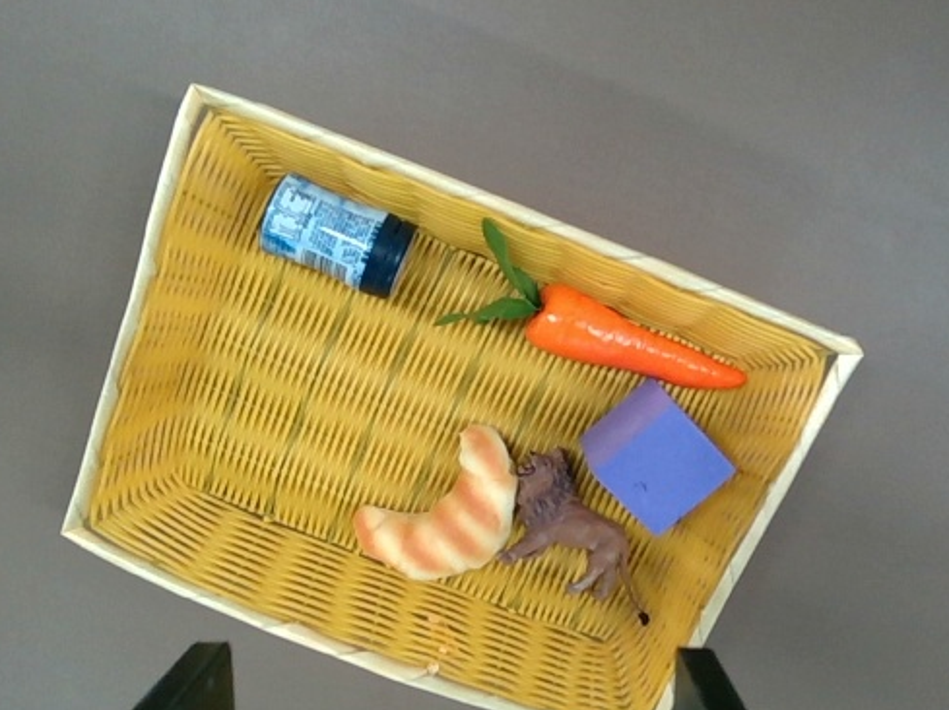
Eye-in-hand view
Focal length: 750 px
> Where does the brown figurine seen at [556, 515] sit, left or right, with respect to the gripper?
Easy: right.
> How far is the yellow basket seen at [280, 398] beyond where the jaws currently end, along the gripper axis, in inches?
Something like 12.9 in.
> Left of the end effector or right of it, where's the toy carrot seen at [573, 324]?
Should be right.
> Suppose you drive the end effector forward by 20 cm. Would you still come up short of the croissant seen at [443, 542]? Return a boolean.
true
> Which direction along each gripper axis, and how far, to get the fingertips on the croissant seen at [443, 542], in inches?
In the end effector's own frame, reaching the croissant seen at [443, 542] takes a move of 1.2 in left, 2.8 in down and 11.9 in forward.
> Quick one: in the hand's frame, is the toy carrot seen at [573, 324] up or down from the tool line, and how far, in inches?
The up/down offset of the toy carrot seen at [573, 324] from the tool axis, in gripper coordinates, is 2.6 in up.
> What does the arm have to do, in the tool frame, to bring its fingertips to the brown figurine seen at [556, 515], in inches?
Shift 1.6 in right, 2.1 in down and 12.1 in forward.
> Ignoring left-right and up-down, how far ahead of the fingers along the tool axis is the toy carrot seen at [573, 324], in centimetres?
28.7 cm more.
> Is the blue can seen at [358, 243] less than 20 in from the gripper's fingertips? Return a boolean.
true
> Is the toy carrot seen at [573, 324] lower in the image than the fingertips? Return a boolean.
False.
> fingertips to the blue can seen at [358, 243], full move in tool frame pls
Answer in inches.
In the end effector's own frame, reaching the blue can seen at [358, 243] takes a move of 2.8 in left, 4.4 in up and 10.4 in forward.
